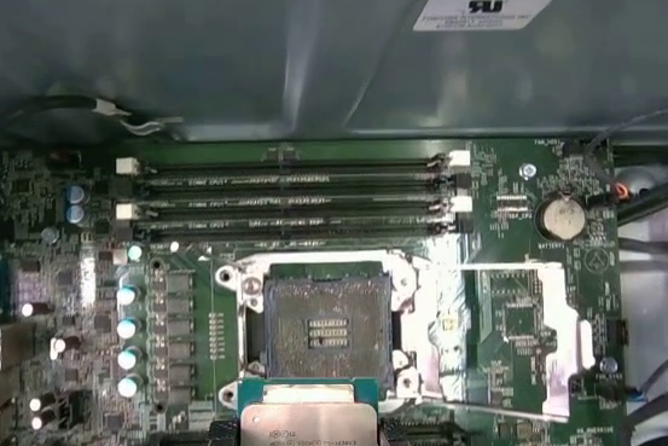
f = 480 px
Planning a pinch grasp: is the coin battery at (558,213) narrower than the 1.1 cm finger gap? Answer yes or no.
No

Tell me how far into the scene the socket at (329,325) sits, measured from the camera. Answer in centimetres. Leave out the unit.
22

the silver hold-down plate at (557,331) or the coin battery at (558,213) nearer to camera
silver hold-down plate

